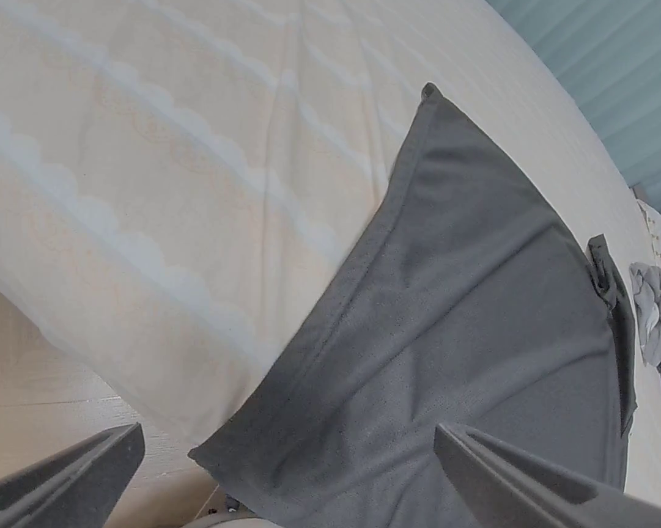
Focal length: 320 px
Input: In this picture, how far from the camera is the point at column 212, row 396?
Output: The point at column 212, row 396 sits about 137 millimetres away.
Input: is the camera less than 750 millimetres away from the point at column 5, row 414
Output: Yes.
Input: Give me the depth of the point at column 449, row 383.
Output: Somewhere near 191 millimetres.
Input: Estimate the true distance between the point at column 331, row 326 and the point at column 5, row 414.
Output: About 554 millimetres apart.
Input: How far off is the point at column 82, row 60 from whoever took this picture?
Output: Roughly 137 millimetres from the viewpoint.
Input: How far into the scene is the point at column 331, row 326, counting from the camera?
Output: Looks like 164 millimetres.
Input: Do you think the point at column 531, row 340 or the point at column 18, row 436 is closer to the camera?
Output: That's the point at column 531, row 340.
